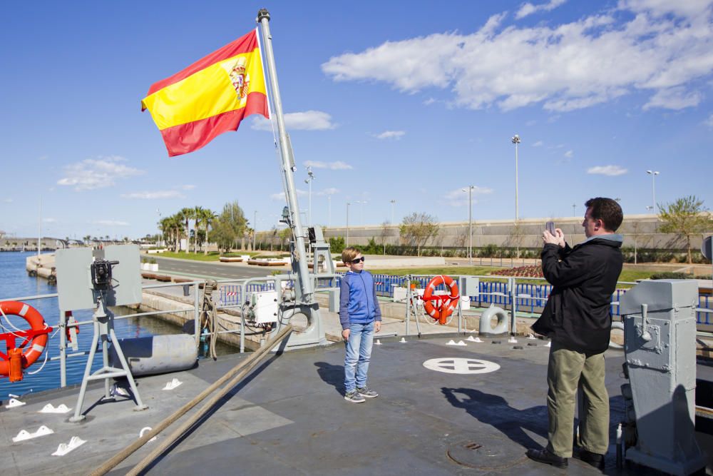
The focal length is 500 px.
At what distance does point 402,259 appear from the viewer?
164 feet

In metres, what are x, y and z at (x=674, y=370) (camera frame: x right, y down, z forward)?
(2.25, 0.93, 3.57)

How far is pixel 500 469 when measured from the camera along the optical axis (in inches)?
166

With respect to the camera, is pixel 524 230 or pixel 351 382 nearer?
pixel 351 382

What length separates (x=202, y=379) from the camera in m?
7.36

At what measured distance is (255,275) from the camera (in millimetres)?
38781

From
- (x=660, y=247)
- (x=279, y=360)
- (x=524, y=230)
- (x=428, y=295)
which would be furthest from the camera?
(x=524, y=230)

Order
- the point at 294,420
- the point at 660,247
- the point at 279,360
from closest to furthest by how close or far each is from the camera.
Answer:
the point at 294,420
the point at 279,360
the point at 660,247

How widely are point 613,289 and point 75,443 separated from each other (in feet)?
16.8

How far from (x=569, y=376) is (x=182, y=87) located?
310 inches

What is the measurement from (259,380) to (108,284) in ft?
8.45

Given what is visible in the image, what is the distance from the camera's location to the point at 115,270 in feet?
19.6

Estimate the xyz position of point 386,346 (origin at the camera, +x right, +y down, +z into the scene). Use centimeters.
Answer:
(59, 217, 1010)

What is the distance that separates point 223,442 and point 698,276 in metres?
31.7

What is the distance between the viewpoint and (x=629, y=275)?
30844 millimetres

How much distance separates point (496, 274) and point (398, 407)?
87.3 feet

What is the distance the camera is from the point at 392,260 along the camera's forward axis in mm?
48906

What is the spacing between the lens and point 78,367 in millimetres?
16375

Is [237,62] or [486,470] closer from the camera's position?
[486,470]

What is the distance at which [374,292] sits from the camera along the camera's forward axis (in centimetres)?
634

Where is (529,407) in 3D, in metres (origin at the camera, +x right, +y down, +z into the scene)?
(2.05, 2.00, 5.97)

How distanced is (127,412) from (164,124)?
16.9 ft

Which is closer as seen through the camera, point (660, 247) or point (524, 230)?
point (660, 247)
